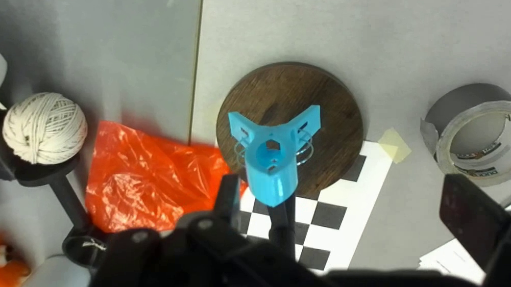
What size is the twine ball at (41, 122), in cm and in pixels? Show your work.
Real span ≈ 7.5 cm
Edge pixels: (28, 98), (62, 162)
Apparent span = √((62 − 28)² + (162 − 98)²) = 72 px
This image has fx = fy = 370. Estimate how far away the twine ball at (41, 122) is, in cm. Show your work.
Distance from the camera = focal length × real span ÷ apparent span = 370 × 7.5 ÷ 72 = 38.5 cm
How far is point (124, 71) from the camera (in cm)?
41.6
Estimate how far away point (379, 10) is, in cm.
36.7
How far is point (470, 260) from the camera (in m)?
0.505
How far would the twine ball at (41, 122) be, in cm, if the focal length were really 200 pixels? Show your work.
Distance from the camera = focal length × real span ÷ apparent span = 200 × 7.5 ÷ 72 = 20.8 cm
